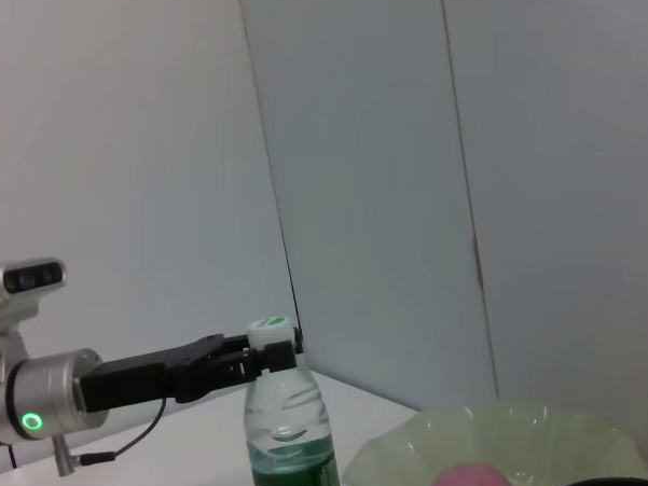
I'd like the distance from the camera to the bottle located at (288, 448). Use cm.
43.6
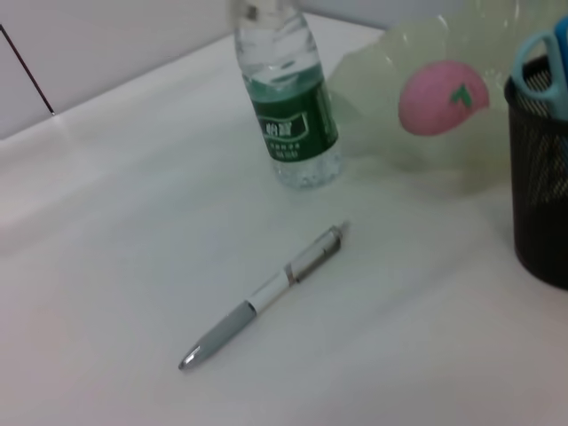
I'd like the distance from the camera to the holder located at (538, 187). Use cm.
26.9
